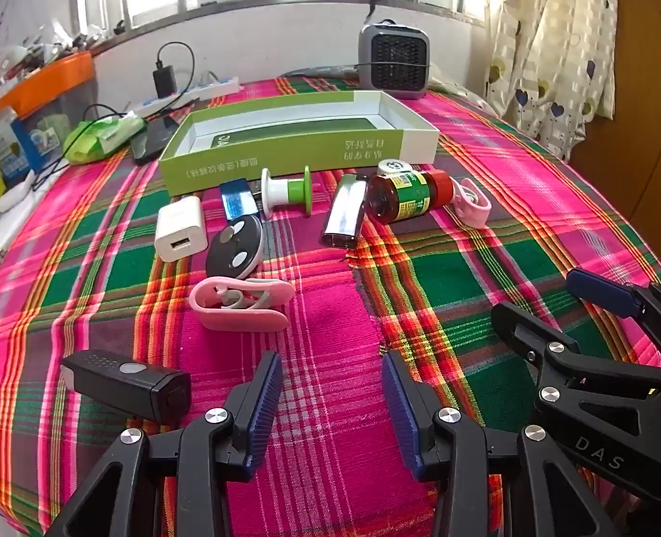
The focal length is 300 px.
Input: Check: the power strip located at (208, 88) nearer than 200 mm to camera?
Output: No.
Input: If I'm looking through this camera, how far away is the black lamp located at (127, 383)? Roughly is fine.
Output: 88 mm from the camera.
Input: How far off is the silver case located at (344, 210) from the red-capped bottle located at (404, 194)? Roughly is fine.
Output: About 38 mm.
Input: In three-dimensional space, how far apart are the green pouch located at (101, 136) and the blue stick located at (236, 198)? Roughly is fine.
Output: I get 292 mm.
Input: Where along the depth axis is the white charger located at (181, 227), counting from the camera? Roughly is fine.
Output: Roughly 158 mm.
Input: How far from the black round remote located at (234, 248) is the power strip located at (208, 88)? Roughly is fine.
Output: Looks like 487 mm.
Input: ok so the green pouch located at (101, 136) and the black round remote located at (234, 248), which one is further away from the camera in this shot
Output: It would be the green pouch.
